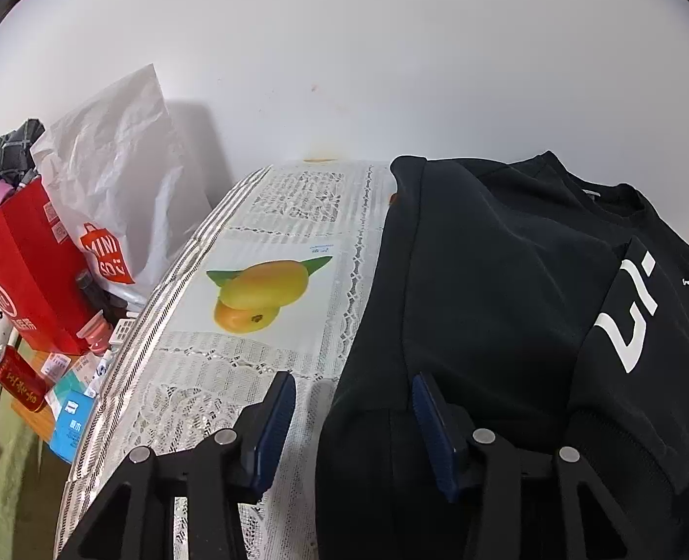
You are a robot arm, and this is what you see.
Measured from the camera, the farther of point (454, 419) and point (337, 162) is point (337, 162).
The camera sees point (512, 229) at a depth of twenty centimetres.
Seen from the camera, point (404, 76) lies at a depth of twenty-seven centimetres.
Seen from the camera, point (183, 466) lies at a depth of six centimetres.
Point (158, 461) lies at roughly six centimetres from the camera.
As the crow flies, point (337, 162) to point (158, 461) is thirty-four centimetres.
